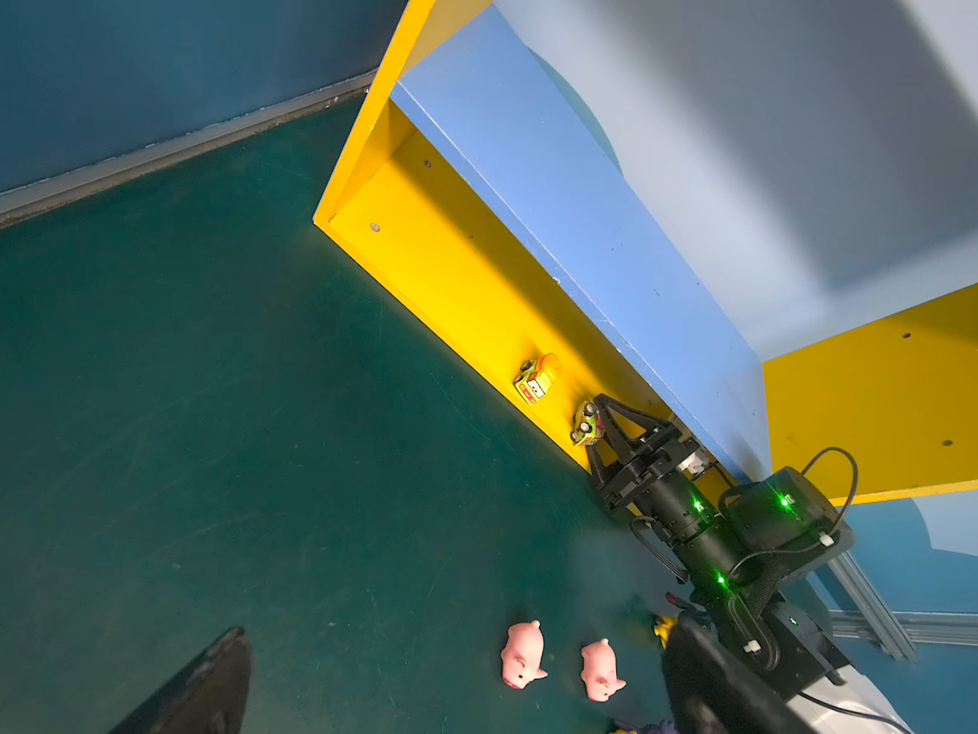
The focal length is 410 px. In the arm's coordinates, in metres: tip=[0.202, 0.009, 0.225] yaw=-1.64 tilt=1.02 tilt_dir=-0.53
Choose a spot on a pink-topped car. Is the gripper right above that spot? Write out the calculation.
Pink-topped car: at (586, 424)
Going straight down, the gripper lands at: (257, 603)
Offset right in the picture ≈ 0.282 m
Offset up in the picture ≈ 0.153 m
Picture right, in the arm's axes = (cos(yaw), sin(yaw)) = (cos(-1.64), sin(-1.64)) = (-0.069, -0.998)
Picture up, in the arm's axes = (-sin(yaw), cos(yaw)) = (0.998, -0.069)
Move = offset right · picture right + offset up · picture up = 0.282 · (-0.069, -0.998) + 0.153 · (0.998, -0.069) = (0.133, -0.292) m
Target = tip + move = (0.202, 0.009) + (0.133, -0.292) = (0.335, -0.283) m
Distance to move = √(0.133² + (-0.292)²) = 0.321 m
Lined up (within 0.02 m)? 0.321 ≥ 0.02, so no
